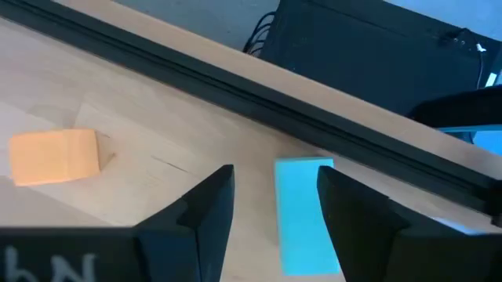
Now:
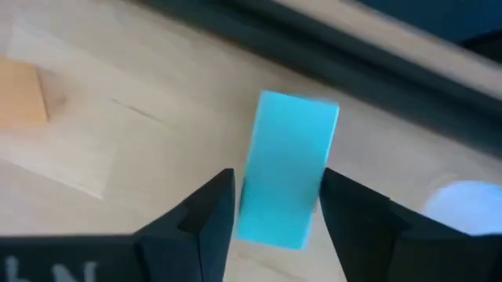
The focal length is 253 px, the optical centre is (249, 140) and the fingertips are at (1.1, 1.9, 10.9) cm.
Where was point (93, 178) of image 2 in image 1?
[131, 217]
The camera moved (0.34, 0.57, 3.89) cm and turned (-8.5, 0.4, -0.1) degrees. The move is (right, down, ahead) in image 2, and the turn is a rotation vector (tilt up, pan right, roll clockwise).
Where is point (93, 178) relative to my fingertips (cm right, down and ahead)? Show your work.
In image 1: (131, 217)
Lens distortion: small
With the camera's turn undone = (131, 217) rotated by (8.5, -0.4, 0.1) degrees = (133, 177)
Parallax in x = 133 − 93 = 40 px
Pixels from centre = 133 − 249 = -116 px
Depth = (focal length × move right − pixels from centre × move ahead) ÷ parallax = (253 × 0.34 − (-116) × 3.89) ÷ 40 = (86.02 − (-451.24)) ÷ 40 = 537.26 ÷ 40 = 13.4 cm
Right of the camera = (x − centre x) × depth ÷ focal length = (93 − 249) × 13.4 ÷ 253 = -8.3 cm
Down from the camera = (y − centre y) × depth ÷ focal length = (178 − 140) × 13.4 ÷ 253 = 2.0 cm
From the fingertips = (right, down, depth) − fingertips = (-8.3, 2.0, 13.4) − (1.1, 1.9, 10.9) = (-9.4, 0.1, 2.5) cm
Is that point where the fingertips would close? no
